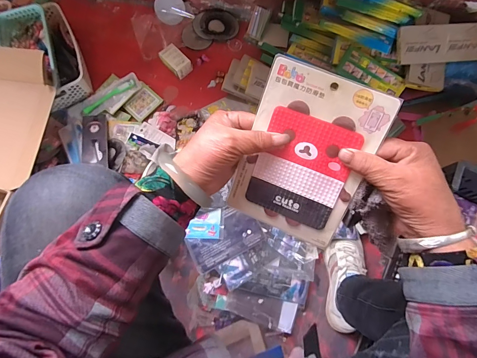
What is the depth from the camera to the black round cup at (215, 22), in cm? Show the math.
Edges: (191, 22), (239, 23)
True size across the view ≈ 14.4 cm
Size in pixels = sqrt((239 - 191)^2 + (23 - 22)^2) = 48 px
Focal length ≈ 310 px
Distance = focal length * true size / size in pixels = 310 * 14.4 / 48 = 93.0 cm
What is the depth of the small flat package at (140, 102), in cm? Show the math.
Edges: (153, 90), (131, 115)
True size across the view ≈ 9.4 cm
Size in pixels = sqrt((153 - 131)^2 + (115 - 90)^2) = 33 px
Distance = focal length * true size / size in pixels = 310 * 9.4 / 33 = 88.3 cm
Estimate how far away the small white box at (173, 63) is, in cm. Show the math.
Edges: (163, 48), (188, 74)
True size across the view ≈ 10.3 cm
Size in pixels = sqrt((188 - 163)^2 + (74 - 48)^2) = 36 px
Distance = focal length * true size / size in pixels = 310 * 10.3 / 36 = 88.7 cm
